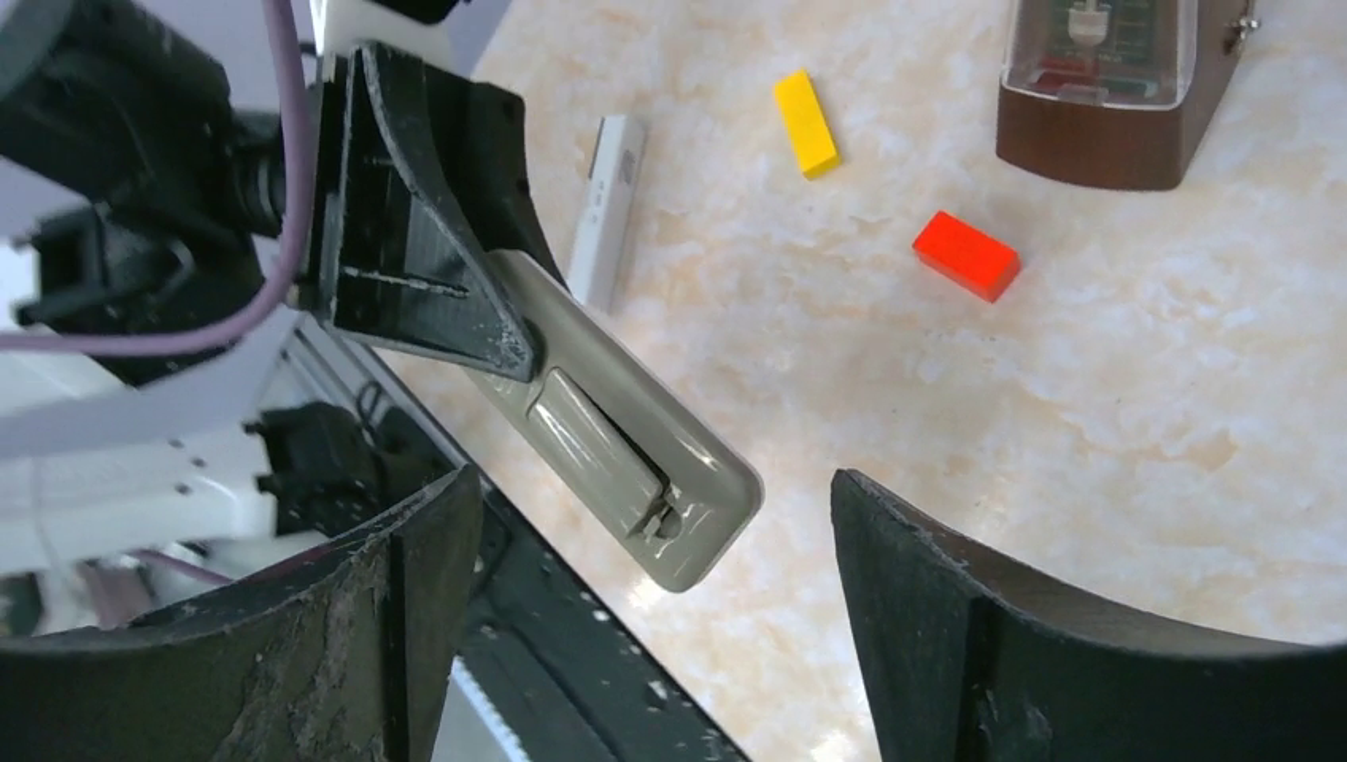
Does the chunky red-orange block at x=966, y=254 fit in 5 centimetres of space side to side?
yes

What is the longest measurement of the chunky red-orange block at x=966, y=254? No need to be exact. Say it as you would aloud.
five centimetres

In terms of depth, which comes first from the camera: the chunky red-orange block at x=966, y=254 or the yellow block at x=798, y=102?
the chunky red-orange block

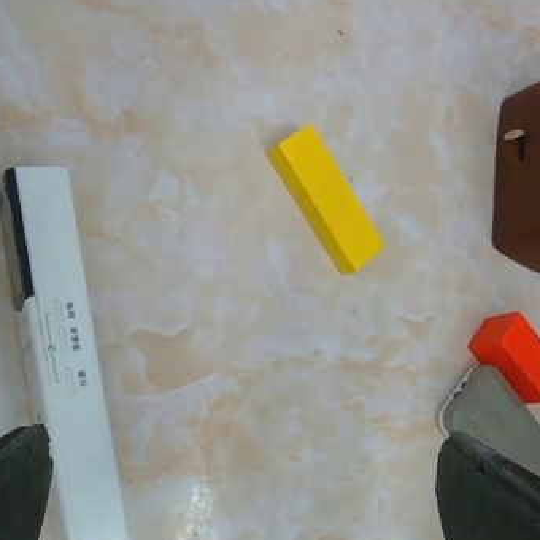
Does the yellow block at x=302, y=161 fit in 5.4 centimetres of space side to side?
yes

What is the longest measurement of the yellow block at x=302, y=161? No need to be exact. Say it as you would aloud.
seven centimetres

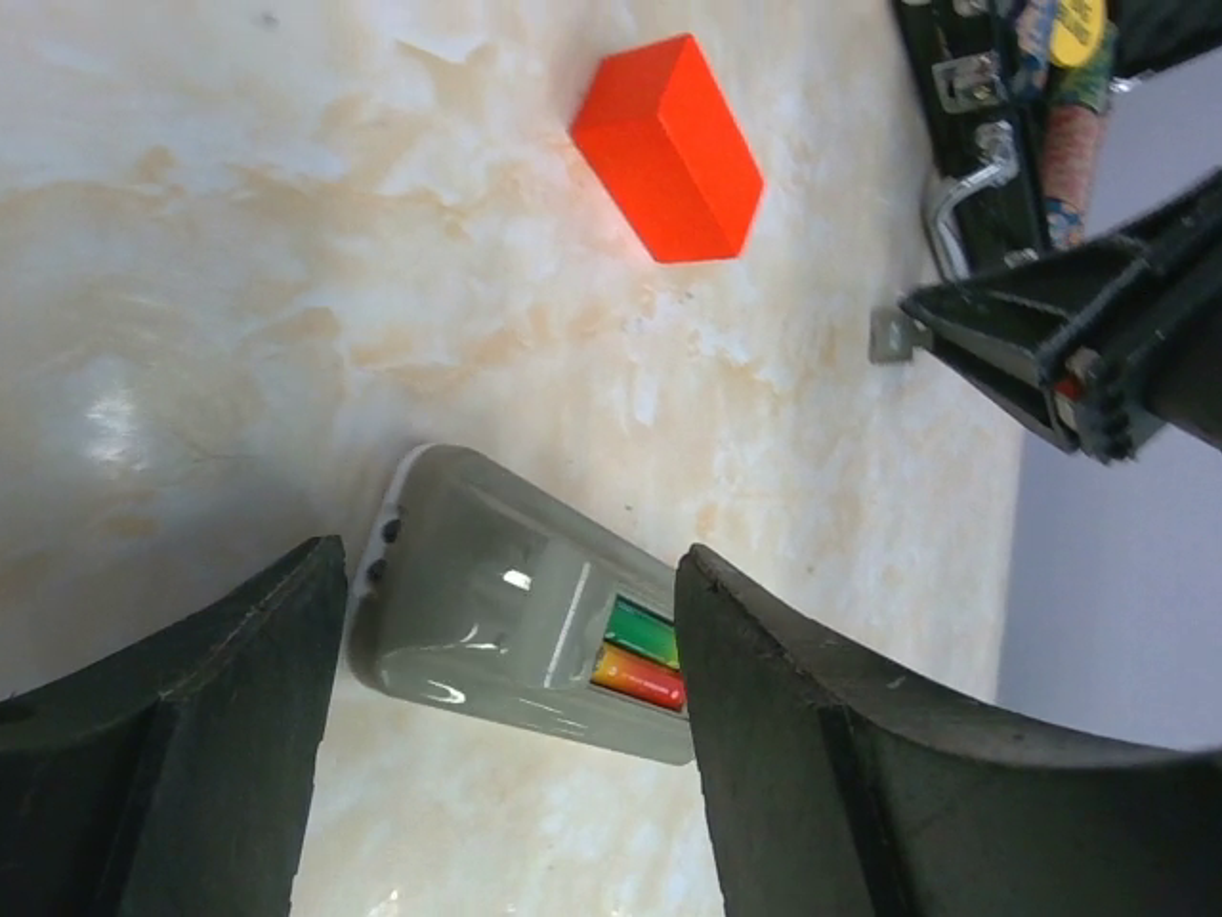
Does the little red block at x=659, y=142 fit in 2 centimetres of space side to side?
no

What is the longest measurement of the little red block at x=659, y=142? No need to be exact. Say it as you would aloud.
six centimetres

